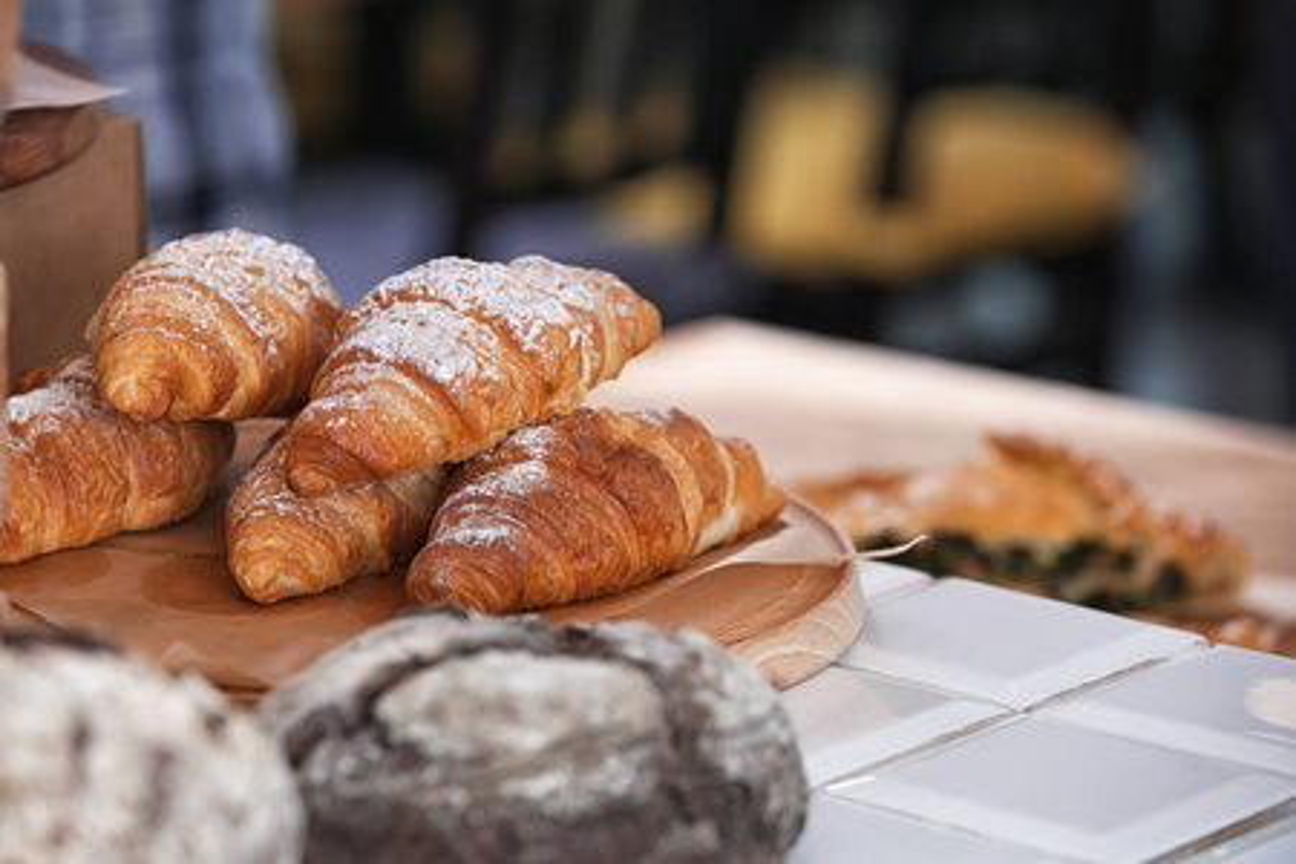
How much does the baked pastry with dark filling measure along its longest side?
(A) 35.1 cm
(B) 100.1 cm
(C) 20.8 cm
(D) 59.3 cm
(C) 20.8 cm
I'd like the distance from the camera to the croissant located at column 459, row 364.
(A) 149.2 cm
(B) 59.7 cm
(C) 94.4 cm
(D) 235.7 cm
(C) 94.4 cm
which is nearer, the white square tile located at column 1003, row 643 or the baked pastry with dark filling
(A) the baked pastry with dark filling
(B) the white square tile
(B) the white square tile
